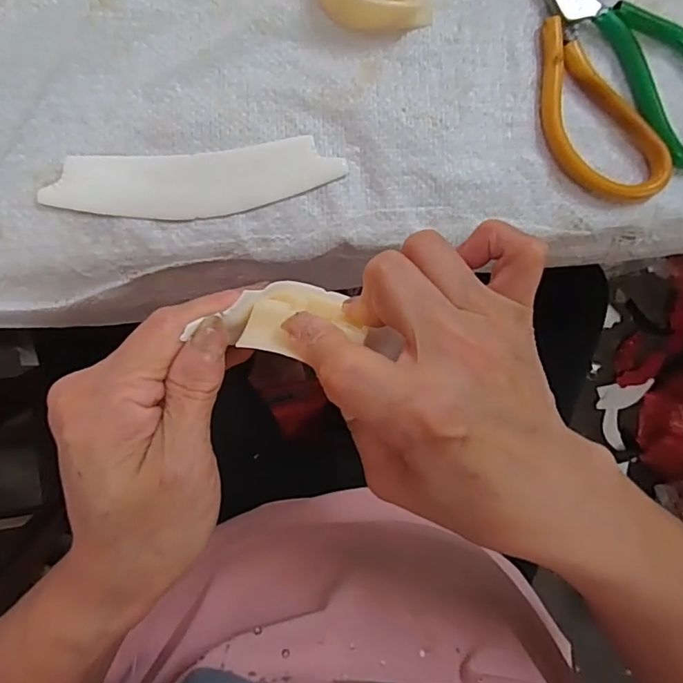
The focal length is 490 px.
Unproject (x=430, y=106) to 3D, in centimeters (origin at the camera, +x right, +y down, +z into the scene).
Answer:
(4.8, -13.0, 26.6)

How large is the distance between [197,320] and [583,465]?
15.2 centimetres

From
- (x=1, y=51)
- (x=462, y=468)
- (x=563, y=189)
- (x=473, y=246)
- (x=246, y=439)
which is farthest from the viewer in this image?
(x=246, y=439)

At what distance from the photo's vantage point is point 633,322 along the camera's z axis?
106.0 centimetres

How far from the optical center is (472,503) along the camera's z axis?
0.583ft

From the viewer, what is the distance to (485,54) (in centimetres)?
27.1

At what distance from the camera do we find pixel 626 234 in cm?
29.7

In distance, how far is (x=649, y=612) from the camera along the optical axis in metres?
0.20

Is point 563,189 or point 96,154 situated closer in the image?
point 96,154

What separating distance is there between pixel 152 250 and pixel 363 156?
125mm

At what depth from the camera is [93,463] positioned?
15.1cm

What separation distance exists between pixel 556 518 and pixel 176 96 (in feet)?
0.85

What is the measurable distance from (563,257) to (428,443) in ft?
0.65

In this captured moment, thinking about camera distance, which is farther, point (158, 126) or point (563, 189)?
point (563, 189)

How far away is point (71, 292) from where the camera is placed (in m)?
0.26

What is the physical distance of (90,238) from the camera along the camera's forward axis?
0.24 metres

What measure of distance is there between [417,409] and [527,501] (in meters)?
0.06

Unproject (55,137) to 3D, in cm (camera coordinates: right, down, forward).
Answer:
(-15.2, -10.8, 23.9)

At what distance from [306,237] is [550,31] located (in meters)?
0.18

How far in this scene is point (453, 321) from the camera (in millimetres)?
175

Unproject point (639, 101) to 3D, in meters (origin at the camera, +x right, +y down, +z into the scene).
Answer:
(0.166, -0.136, 0.283)

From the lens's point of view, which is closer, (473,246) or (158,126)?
(473,246)

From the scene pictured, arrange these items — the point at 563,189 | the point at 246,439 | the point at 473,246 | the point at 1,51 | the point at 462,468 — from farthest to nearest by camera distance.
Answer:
the point at 246,439, the point at 563,189, the point at 1,51, the point at 473,246, the point at 462,468
